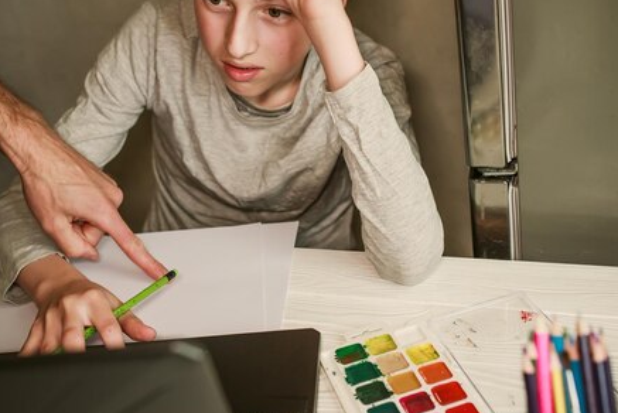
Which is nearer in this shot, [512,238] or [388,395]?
[388,395]

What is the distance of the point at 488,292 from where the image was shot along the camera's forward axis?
71cm

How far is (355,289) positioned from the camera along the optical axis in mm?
747

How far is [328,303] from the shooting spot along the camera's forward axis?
72 cm

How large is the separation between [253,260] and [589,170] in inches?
17.8

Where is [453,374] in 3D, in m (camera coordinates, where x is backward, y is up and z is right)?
(-0.58, -0.16, 0.14)

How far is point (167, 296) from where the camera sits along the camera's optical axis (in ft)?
2.47

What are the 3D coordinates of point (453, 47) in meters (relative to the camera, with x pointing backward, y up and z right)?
(-1.03, 0.28, 0.25)

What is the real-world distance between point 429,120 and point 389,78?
14 centimetres

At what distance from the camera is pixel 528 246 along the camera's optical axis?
0.82 meters

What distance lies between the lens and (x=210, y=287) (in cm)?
76

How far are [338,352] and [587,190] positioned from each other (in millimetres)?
403

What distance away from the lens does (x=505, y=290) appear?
0.71 meters

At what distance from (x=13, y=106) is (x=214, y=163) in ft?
1.17

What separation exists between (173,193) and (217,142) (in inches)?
7.7

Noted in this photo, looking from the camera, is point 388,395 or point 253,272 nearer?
point 388,395

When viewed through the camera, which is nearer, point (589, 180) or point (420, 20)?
point (589, 180)

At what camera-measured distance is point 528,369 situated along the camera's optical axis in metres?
0.32

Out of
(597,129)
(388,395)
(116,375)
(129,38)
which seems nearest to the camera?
(116,375)

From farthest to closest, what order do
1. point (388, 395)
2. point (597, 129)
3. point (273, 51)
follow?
point (273, 51), point (597, 129), point (388, 395)

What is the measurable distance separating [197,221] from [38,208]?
0.45 metres

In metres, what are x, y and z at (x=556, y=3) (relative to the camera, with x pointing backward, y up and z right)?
(-0.66, 0.23, 0.28)

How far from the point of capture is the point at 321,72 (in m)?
1.03
